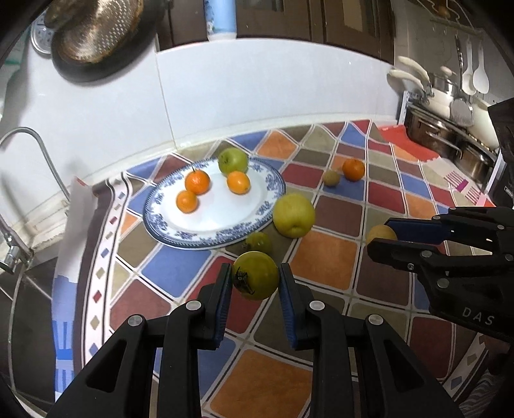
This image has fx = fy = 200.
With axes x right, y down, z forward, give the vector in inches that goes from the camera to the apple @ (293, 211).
(1.6, -0.3, 8.0)
